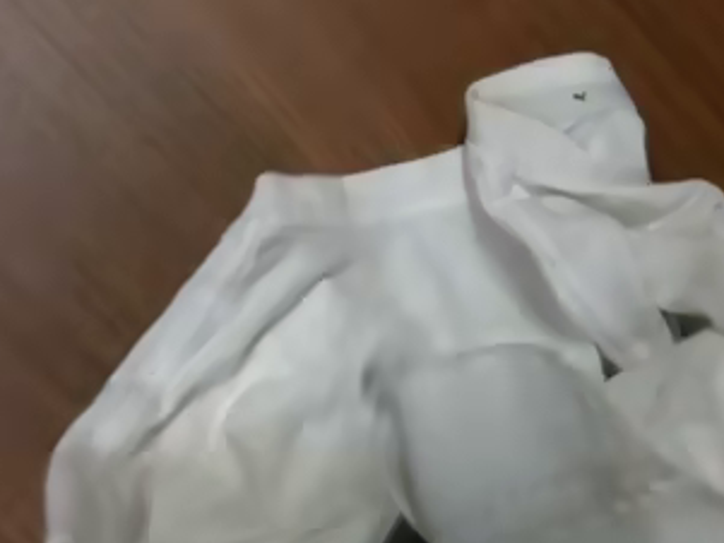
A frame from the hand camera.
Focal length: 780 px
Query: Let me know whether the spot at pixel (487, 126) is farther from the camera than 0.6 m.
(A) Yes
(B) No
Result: B
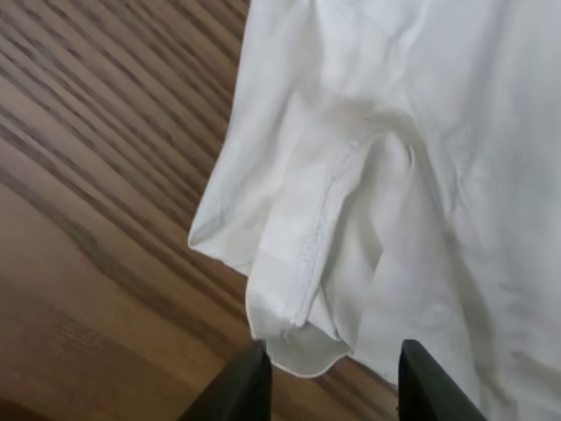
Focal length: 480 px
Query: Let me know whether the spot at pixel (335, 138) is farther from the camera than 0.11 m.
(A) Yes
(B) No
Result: A
